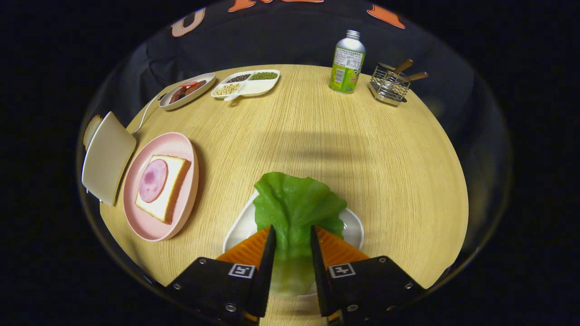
For my depth test, please say which of the spot at (343, 262) and the pink plate @ (181, 145) is the farther object. the pink plate @ (181, 145)
Find the depth of the spot at (275, 226). Round it. approx. 14 cm
Which lies at a shorter distance from the camera: the white tray @ (354, 229) or the round wooden table @ (317, 136)? the white tray
Tell me: the spot at (409, 146) or the spot at (358, 101), which is nearer the camera? the spot at (409, 146)
Distance from the white tray @ (354, 229) to the pink plate @ (181, 145)? Round it. approx. 29 cm
How far is the spot at (368, 222) from where the picture was taken? Round it. approx. 16 cm
What's the distance to the spot at (384, 227) from the camera position? Round it. approx. 15 cm
